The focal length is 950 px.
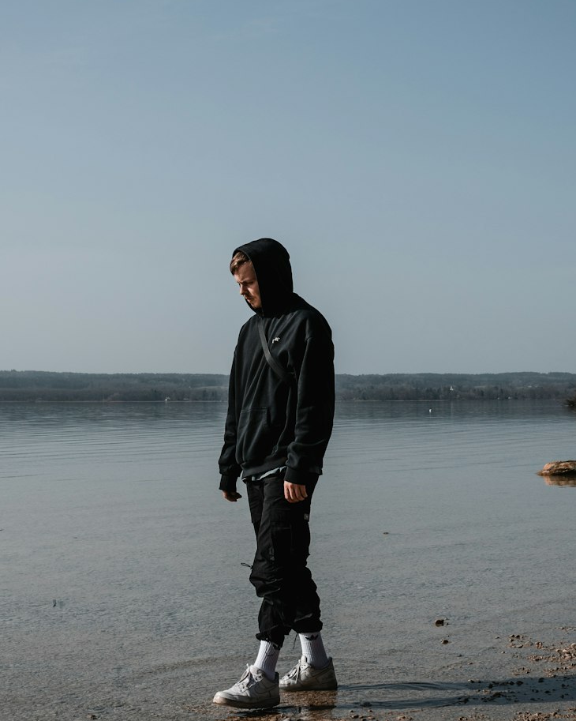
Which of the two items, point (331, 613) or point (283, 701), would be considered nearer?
point (283, 701)

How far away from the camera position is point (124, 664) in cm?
496

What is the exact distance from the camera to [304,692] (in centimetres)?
462

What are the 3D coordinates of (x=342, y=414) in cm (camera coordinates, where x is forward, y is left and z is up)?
(4900, -280, -277)

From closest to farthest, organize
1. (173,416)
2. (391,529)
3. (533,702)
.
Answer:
(533,702) → (391,529) → (173,416)

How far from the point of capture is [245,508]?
37.7 feet

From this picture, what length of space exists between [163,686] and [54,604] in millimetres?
2001

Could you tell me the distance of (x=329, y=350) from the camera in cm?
465

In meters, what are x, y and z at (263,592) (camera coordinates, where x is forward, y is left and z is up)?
(4.59, 0.12, -1.12)

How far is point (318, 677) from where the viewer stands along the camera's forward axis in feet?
15.2

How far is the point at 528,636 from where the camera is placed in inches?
218

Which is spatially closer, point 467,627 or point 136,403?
point 467,627

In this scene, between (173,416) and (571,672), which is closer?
(571,672)

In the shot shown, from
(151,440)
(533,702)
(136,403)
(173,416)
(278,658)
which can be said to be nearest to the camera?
(533,702)

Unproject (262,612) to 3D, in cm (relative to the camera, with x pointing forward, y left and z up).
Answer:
(463, 13, -123)

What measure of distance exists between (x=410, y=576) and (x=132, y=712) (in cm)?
350

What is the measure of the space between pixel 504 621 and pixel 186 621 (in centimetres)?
197

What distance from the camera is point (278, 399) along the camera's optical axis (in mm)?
4690

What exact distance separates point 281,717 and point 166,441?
20286 mm

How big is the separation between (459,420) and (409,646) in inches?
1329

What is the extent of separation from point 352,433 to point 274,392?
23917 mm

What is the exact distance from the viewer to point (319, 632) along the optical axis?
191 inches

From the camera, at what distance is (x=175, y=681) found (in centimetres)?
467
